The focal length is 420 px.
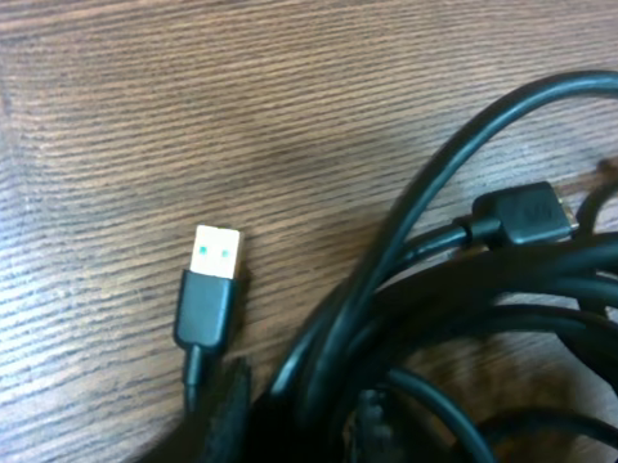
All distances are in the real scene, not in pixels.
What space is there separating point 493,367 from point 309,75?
110 mm

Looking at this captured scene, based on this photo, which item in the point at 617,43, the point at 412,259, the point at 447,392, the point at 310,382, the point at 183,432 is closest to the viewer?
the point at 183,432

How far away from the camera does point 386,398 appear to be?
7.3cm

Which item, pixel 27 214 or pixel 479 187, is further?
pixel 479 187

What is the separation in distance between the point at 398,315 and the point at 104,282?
7.4 centimetres

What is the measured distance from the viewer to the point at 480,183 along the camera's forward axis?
0.139 meters

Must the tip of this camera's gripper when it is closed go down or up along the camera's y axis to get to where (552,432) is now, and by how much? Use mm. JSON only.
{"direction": "down", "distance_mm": 33}

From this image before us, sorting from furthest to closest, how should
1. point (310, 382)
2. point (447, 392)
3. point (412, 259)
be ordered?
point (447, 392) > point (412, 259) > point (310, 382)

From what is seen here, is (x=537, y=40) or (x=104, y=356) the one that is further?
(x=537, y=40)

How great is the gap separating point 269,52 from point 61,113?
0.194ft

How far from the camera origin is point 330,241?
12.4 cm

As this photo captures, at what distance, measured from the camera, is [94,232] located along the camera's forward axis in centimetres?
10.7

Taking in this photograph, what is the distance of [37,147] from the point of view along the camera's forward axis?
10.5 centimetres

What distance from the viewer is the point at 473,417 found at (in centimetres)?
13.2

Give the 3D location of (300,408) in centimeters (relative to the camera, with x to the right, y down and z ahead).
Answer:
(-0.2, 3.7, 8.6)

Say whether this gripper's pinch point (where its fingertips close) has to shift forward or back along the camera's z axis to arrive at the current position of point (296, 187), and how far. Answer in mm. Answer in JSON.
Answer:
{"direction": "forward", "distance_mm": 27}

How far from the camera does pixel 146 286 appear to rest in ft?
0.360

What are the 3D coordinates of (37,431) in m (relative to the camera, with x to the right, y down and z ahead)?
(-0.066, 0.049, 0.101)

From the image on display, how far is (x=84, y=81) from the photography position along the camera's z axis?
109 mm

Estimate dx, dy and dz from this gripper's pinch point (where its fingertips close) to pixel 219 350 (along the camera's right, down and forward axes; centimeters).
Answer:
(-2.0, -0.6, 0.2)

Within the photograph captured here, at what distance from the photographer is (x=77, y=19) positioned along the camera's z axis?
110 millimetres

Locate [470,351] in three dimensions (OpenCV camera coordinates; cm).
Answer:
(5.2, 3.9, 13.4)

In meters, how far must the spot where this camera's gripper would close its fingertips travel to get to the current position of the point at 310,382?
0.012

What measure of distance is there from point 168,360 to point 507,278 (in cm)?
8.6

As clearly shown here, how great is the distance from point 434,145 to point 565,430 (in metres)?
0.100

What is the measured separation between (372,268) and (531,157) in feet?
0.295

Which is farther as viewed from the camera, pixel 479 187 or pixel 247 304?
pixel 479 187
